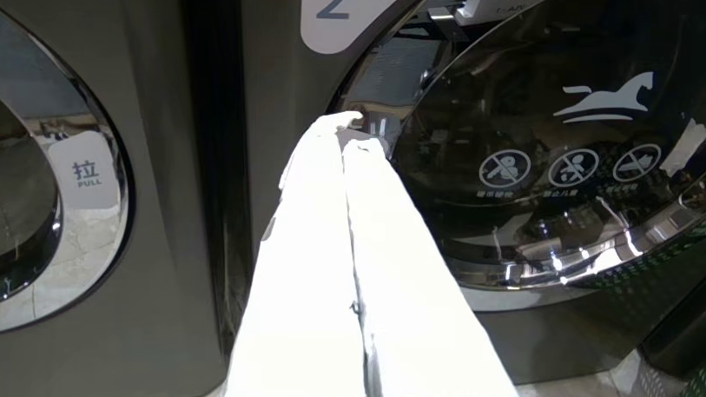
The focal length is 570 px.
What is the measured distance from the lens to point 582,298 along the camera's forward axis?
846mm

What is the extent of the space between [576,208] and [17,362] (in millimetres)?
788

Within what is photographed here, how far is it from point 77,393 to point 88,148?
0.53 meters

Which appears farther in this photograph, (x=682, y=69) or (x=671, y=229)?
(x=671, y=229)

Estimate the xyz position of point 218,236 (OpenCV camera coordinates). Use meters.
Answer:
(-0.173, 0.048, 0.698)

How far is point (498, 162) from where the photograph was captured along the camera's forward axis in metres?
0.62

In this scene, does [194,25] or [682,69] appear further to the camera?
[682,69]

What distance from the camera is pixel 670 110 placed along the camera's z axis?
608mm

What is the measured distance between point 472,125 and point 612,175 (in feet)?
0.64

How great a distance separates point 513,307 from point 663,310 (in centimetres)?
27.9

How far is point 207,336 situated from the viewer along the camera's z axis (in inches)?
32.55

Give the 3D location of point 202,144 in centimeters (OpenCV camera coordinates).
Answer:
(-16.2, -5.7, 58.3)

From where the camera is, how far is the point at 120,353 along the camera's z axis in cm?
79.8

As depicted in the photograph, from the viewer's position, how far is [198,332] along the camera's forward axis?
0.81 meters

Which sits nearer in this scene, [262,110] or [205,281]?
[262,110]

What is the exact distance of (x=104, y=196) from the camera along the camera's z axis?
0.57m

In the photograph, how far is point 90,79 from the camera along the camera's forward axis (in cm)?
46.4
